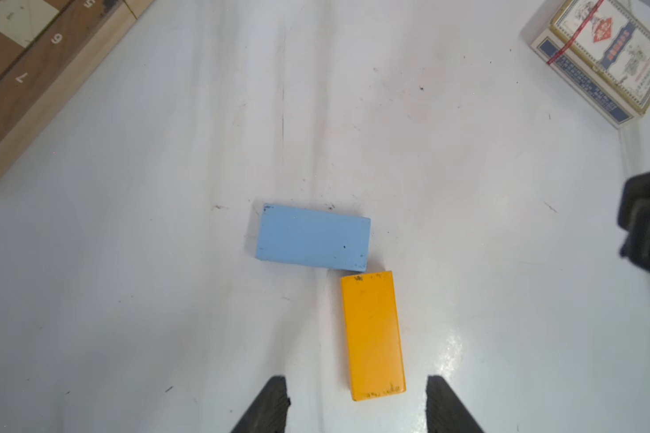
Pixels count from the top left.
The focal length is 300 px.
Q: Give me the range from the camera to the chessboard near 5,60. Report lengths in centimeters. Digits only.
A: 15.1
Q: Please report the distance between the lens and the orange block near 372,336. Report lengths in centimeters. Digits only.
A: 15.8
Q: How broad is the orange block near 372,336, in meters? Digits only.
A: 0.029
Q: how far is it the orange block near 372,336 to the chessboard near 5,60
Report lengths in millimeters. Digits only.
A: 231
